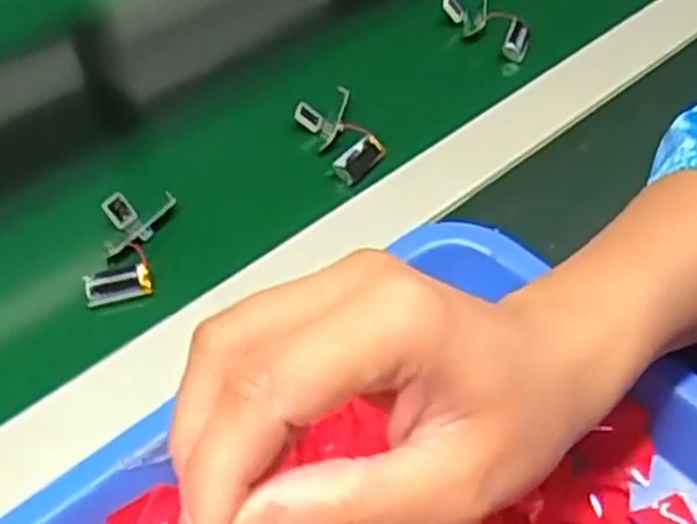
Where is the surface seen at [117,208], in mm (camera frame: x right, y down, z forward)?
(-121, -28, 434)

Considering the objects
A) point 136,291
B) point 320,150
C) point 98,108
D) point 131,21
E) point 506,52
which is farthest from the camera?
point 131,21

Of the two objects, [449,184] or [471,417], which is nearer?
[471,417]

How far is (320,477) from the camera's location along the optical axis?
186 mm

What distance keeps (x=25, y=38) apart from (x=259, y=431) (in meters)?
1.199

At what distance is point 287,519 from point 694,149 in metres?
0.241

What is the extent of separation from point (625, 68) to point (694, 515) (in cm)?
30.0

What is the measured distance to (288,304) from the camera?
0.200m

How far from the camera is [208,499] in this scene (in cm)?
17.4

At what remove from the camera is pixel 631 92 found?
1.597 feet

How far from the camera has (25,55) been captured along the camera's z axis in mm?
1324

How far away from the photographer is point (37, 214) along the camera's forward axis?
4.247 feet

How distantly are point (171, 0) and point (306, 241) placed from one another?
106.8 centimetres

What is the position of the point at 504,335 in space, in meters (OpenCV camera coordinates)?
(0.040, 0.019, 0.210)

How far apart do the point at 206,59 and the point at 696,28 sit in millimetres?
1279

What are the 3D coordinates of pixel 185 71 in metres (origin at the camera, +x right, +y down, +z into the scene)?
(-0.336, -0.392, 1.707)

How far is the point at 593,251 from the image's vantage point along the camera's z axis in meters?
0.300

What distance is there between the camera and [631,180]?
44.3 cm

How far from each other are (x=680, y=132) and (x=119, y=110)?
107.5cm

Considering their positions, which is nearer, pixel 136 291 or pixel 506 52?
pixel 136 291

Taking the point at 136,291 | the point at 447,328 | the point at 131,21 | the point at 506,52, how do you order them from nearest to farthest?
the point at 447,328
the point at 136,291
the point at 506,52
the point at 131,21

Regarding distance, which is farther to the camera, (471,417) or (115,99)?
(115,99)

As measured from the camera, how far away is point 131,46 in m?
1.541
